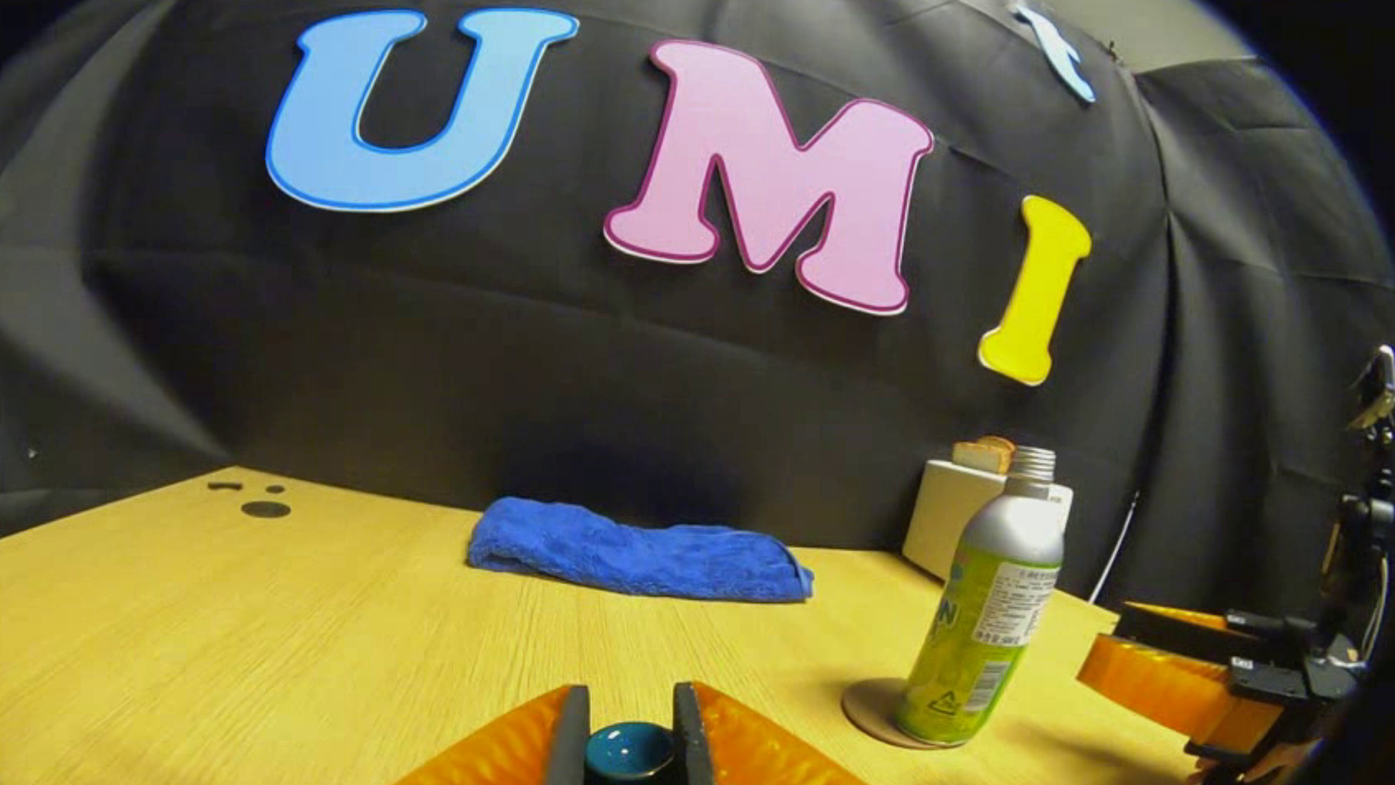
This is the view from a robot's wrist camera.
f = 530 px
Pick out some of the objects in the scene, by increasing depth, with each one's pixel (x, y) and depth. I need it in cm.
- green aluminum bottle: [1008, 558]; 20.4 cm
- round coaster: [869, 705]; 26.7 cm
- blue letter U: [317, 154]; 40.4 cm
- pink letter M: [723, 109]; 45.8 cm
- blue towel: [571, 543]; 48.1 cm
- yellow letter I: [1016, 348]; 57.4 cm
- white box: [950, 495]; 58.1 cm

